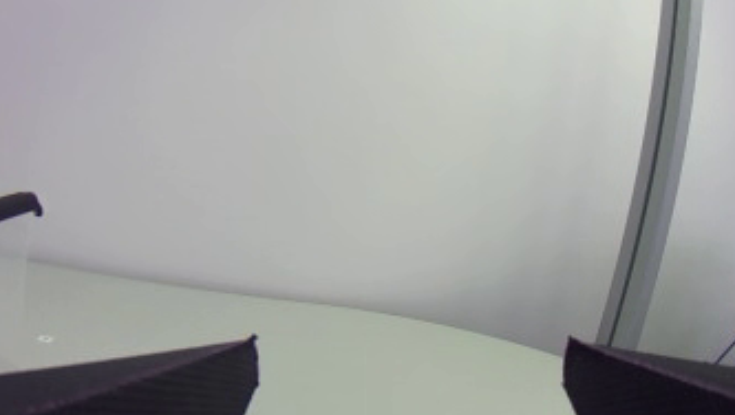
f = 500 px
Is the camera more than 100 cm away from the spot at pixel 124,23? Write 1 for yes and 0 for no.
0
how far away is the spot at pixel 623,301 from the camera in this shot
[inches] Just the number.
27
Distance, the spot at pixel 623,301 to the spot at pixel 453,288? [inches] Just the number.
12
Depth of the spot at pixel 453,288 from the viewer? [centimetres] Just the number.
87
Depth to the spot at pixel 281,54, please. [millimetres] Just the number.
759
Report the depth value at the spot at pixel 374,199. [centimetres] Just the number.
82
